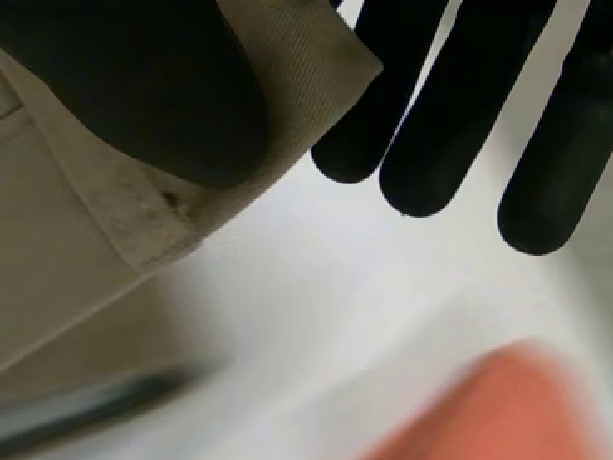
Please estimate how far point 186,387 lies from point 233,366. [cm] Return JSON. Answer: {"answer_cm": 2.8}
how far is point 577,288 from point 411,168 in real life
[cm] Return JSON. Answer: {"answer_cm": 57.1}
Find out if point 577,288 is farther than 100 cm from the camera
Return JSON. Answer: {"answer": false}
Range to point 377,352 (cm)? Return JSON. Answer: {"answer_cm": 38.1}
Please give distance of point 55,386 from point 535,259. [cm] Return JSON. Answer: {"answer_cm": 49.8}
